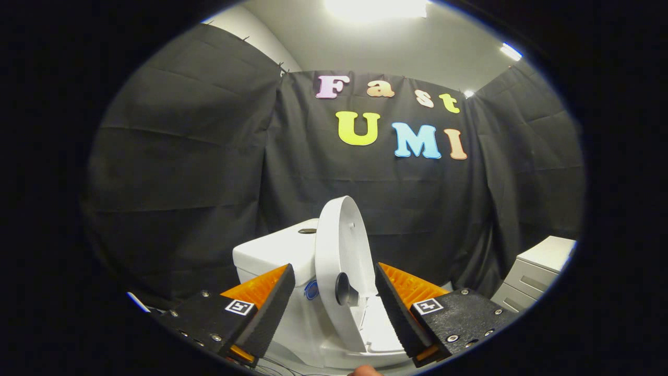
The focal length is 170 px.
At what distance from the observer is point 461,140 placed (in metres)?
1.147

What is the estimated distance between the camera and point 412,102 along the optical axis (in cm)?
120.3

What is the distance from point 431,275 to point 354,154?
1215 mm

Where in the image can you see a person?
[365, 371]

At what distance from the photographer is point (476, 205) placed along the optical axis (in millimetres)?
1060

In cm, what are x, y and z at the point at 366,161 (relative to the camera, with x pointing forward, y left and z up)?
(114.4, -18.3, 26.6)

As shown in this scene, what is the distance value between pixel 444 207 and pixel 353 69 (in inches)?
67.69

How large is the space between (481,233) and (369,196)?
1.007 meters

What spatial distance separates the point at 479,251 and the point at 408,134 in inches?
47.85

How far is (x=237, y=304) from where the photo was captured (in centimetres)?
6.3

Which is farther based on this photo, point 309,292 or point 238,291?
point 309,292

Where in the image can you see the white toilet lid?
[339,250]

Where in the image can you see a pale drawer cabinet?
(537,271)

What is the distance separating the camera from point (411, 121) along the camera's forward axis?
1.180 meters

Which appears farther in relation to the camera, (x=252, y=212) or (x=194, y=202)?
(x=252, y=212)

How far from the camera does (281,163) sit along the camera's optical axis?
1.055 m

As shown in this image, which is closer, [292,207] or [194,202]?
[194,202]

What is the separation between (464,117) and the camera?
1.187 m

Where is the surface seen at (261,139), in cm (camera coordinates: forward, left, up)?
(101.9, 53.4, 42.9)

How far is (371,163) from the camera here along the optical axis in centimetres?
114.2
